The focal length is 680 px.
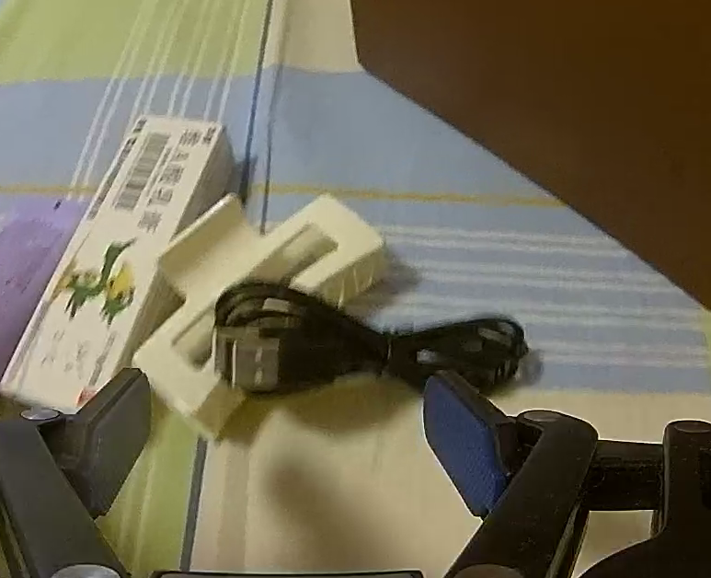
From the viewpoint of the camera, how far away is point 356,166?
269mm

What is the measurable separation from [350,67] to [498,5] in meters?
0.106

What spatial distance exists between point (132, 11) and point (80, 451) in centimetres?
30.9

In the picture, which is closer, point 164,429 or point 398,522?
point 398,522

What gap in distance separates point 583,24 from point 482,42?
0.048 metres

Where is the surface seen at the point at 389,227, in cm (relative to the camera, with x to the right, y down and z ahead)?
(1.3, -2.2, 25.3)

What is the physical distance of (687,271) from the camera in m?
0.221

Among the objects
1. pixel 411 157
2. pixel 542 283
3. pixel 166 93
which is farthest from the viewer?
pixel 166 93

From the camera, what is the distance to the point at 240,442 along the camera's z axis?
0.215 m

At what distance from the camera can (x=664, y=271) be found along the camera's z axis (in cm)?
23.1

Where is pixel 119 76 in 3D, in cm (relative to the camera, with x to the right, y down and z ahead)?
(-11.4, -10.2, 30.9)

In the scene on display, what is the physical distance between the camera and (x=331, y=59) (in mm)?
302

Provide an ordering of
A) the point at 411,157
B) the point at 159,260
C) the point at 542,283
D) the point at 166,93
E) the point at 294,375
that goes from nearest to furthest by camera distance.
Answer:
the point at 294,375
the point at 159,260
the point at 542,283
the point at 411,157
the point at 166,93

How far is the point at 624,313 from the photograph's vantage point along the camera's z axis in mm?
228

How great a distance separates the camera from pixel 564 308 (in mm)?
231

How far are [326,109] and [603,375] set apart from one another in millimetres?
157

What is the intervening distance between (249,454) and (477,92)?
15.1 cm

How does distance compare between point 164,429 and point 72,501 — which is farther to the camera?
point 164,429

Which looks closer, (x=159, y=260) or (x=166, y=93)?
(x=159, y=260)

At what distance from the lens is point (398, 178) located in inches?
10.42

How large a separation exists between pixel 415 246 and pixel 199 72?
0.459 ft

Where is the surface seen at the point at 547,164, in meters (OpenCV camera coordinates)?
(0.071, -0.044, 0.244)

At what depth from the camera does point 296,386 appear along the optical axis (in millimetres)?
185
